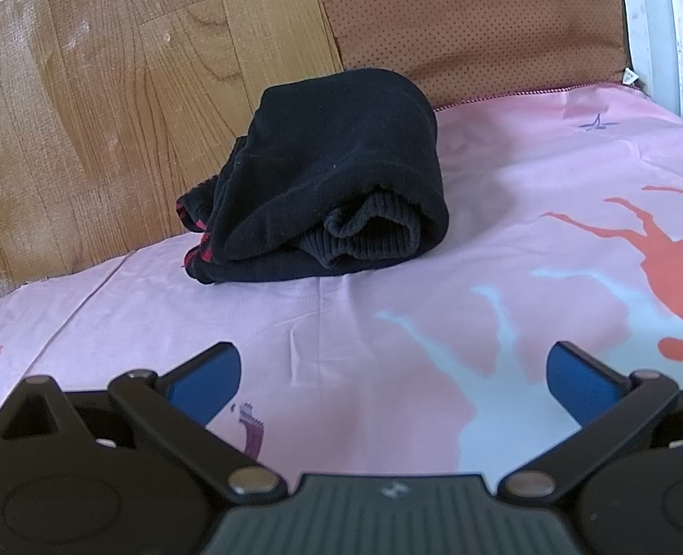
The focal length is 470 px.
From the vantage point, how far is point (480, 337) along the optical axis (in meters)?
0.220

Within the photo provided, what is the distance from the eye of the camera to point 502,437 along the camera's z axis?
16.3cm

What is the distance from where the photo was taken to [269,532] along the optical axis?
0.053 meters

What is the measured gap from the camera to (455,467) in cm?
15.7

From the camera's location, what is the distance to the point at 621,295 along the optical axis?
0.211 meters

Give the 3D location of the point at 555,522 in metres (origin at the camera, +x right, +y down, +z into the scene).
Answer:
(0.026, 0.032, 0.050)

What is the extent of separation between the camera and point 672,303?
0.190 metres

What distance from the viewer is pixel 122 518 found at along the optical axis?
53 mm

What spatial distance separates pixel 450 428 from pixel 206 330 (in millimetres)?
186

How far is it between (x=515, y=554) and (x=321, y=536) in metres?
0.024

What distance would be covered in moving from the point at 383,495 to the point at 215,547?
0.079 feet

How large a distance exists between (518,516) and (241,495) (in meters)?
0.038

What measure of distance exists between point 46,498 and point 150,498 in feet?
0.057

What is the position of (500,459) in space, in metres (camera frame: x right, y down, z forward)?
(0.056, 0.067, 0.153)

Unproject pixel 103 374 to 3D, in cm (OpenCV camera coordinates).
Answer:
(-16.5, 6.7, 28.7)

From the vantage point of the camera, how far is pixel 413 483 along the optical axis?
0.062 metres

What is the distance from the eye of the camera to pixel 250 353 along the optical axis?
0.268m
